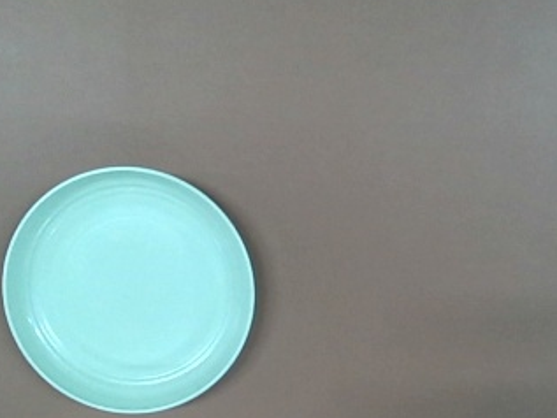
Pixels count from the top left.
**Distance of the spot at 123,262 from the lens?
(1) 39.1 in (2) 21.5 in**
2

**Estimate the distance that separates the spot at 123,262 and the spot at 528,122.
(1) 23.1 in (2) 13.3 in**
2

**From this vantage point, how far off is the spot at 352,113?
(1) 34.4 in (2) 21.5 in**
2

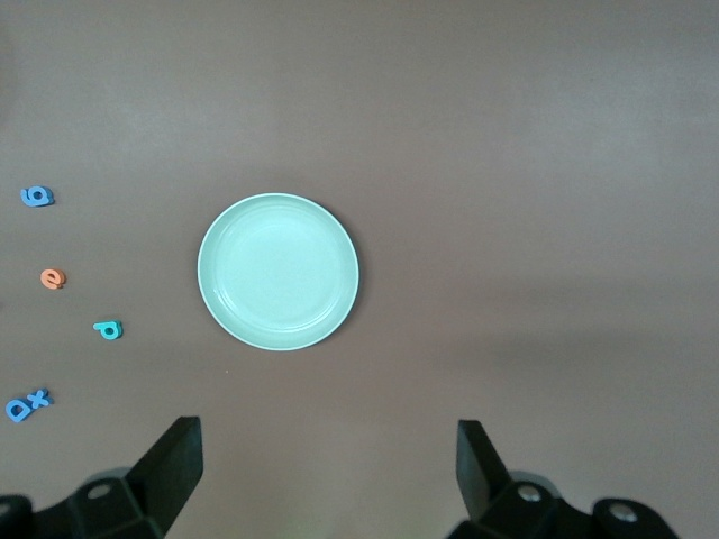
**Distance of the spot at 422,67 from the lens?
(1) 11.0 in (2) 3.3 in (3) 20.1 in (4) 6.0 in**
3

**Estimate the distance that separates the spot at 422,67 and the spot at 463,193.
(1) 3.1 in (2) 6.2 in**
2

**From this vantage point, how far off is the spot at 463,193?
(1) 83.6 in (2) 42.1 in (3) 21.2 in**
3

